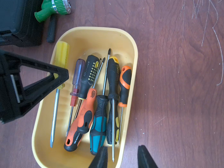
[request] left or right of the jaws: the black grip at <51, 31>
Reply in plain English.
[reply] That's left.
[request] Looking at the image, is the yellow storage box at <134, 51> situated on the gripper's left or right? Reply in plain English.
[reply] From what I can see, right.
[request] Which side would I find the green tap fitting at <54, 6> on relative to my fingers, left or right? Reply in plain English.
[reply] Pretty sure it's left.
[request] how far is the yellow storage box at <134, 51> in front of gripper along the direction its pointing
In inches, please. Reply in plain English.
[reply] Approximately 5 inches.
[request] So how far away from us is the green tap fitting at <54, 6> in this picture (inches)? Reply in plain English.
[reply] 11 inches, roughly.
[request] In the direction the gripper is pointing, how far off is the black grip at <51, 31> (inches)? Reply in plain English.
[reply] 10 inches more.
